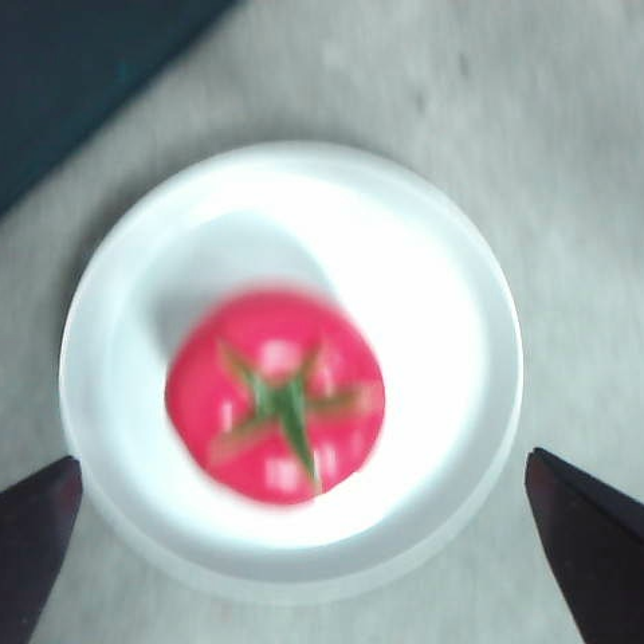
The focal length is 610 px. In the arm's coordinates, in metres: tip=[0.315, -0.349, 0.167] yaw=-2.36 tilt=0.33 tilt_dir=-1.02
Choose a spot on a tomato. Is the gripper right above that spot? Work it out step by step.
Tomato: at (277, 396)
Going straight down, the gripper lands at: (292, 407)
Gap right in the image: about -0.005 m
Gap up in the image: about 0.004 m
Image right, in the arm's axes = (cos(yaw), sin(yaw)) = (cos(-2.36), sin(-2.36)) = (-0.710, -0.704)
Image up, in the arm's axes = (-sin(yaw), cos(yaw)) = (0.704, -0.710)
Move = gap right * image right + gap up * image up = -0.005 * (-0.710, -0.704) + 0.004 * (0.704, -0.710) = (0.006, 0.001) m
Target = tip + move = (0.315, -0.349) + (0.006, 0.001) = (0.321, -0.348) m
Distance to move = sqrt(0.006^2 + 0.001^2) = 0.006 m
Lined up (within 0.02 m)? 0.006 < 0.02, so yes
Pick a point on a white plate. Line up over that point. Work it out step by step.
White plate: at (333, 220)
Going straight down, the gripper lands at: (292, 407)
Gap right in the image: about 0.021 m
Gap up in the image: about 0.068 m
Image right, in the arm's axes = (cos(yaw), sin(yaw)) = (cos(-2.36), sin(-2.36)) = (-0.710, -0.704)
Image up, in the arm's axes = (-sin(yaw), cos(yaw)) = (0.704, -0.710)
Move = gap right * image right + gap up * image up = 0.021 * (-0.710, -0.704) + 0.068 * (0.704, -0.710) = (0.033, -0.063) m
Target = tip + move = (0.315, -0.349) + (0.033, -0.063) = (0.348, -0.412) m
Distance to move = sqrt(0.033^2 + (-0.063)^2) = 0.071 m
Lined up before moving (within 0.02 m)? 0.071 >= 0.02, so no
